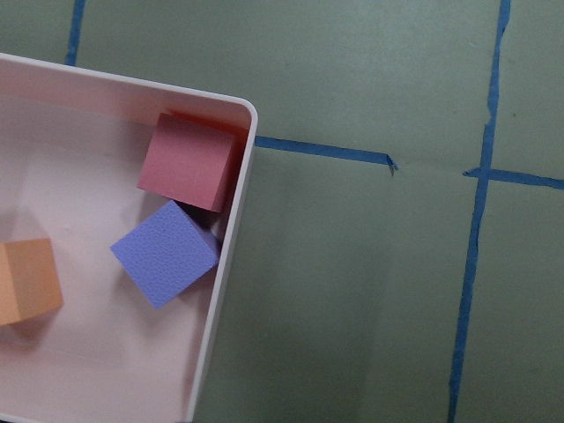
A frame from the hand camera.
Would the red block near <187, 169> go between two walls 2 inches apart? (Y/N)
N.
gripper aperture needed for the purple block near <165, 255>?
2.5 inches.
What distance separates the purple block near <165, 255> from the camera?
12.2 inches.
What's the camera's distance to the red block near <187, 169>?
12.4 inches.
